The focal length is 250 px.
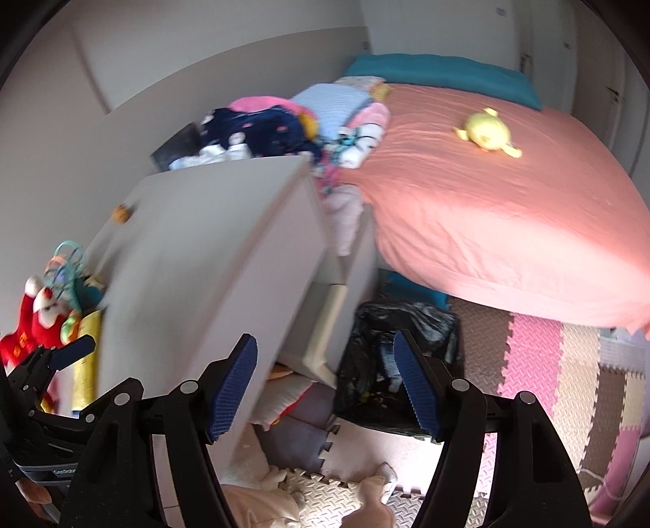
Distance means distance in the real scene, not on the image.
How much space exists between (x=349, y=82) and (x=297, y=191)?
1.30 metres

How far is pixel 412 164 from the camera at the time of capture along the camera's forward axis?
692 mm

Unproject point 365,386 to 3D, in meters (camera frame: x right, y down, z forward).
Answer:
(0.113, 0.313, 0.639)

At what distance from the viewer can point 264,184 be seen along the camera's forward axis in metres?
0.29

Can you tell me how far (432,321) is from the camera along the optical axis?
2.197 ft

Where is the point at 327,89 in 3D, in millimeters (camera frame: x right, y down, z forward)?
(10, -748, 811)

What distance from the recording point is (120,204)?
446 mm

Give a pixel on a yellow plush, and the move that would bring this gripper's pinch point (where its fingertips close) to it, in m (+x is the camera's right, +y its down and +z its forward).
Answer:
[488, 132], offset (0.573, -0.532, 0.502)

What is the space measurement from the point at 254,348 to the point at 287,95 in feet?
3.84

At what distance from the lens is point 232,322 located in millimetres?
240

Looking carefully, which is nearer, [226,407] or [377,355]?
[226,407]

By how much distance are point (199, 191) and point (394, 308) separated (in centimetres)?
58.0

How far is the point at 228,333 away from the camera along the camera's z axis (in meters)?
0.23

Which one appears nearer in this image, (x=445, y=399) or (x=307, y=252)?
(x=445, y=399)

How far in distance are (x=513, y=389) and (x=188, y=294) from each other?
995mm

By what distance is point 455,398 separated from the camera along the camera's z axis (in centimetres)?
6.7

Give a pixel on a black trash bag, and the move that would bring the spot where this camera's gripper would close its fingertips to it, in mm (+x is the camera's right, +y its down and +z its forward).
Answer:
[360,362], offset (99, 214, 539)

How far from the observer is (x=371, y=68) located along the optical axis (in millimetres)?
1227

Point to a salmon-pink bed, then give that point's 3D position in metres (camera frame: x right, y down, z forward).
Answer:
(500, 228), at (0.485, -0.126, 0.557)

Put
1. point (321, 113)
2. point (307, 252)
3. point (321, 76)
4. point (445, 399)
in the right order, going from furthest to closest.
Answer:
point (321, 76)
point (321, 113)
point (307, 252)
point (445, 399)
